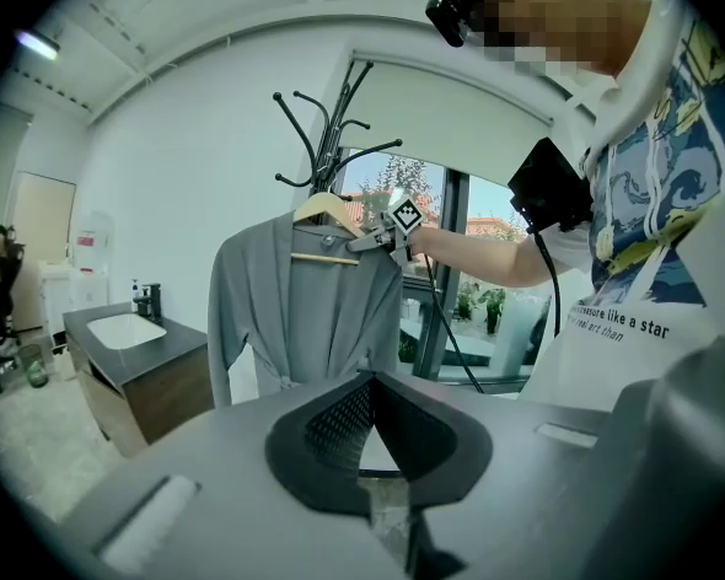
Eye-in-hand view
Is the spot at column 371, row 214 in excess of 2000 millimeters from the lens?
No.
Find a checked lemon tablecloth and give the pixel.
Checked lemon tablecloth not visible.
The robe seen at column 306, row 317 is how far from the camera?
Around 432 millimeters.
